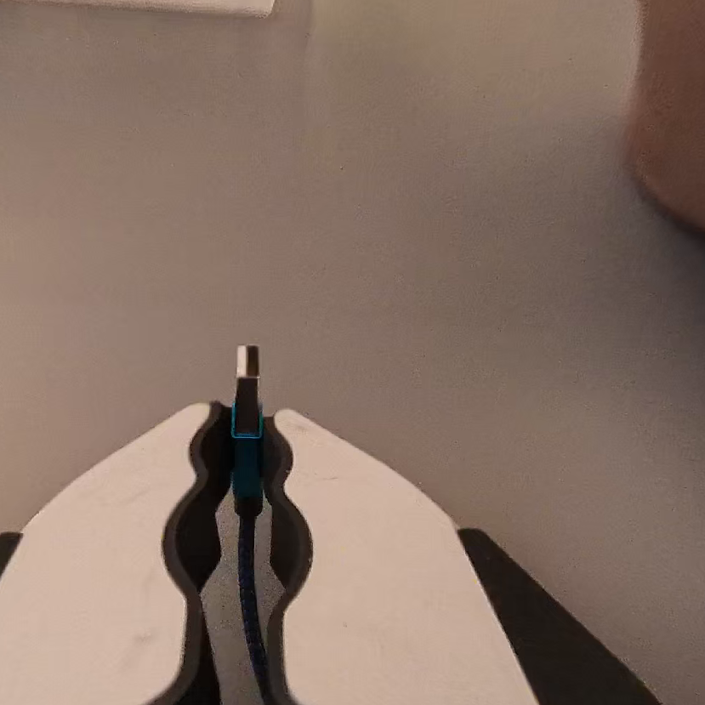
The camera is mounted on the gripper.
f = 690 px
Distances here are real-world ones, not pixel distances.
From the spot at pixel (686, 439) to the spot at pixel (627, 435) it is 0.016 meters.
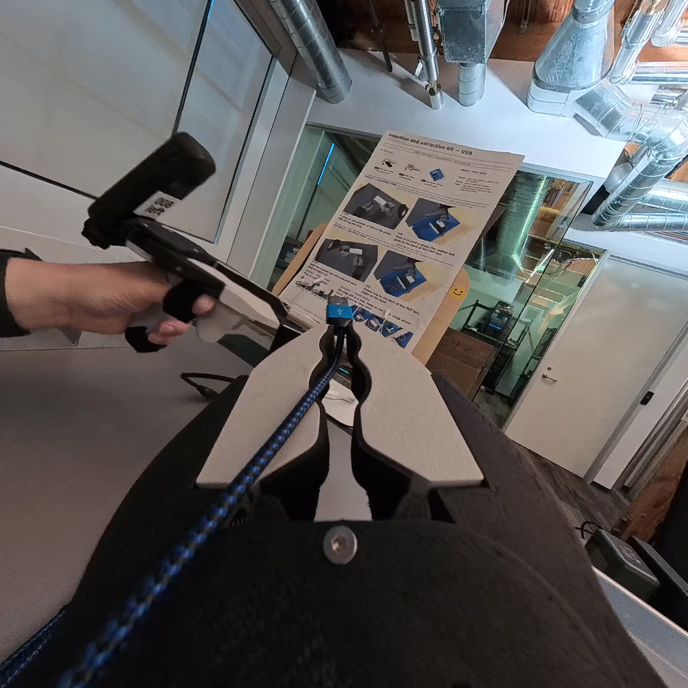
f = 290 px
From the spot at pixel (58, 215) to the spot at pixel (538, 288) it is 5.042 meters.
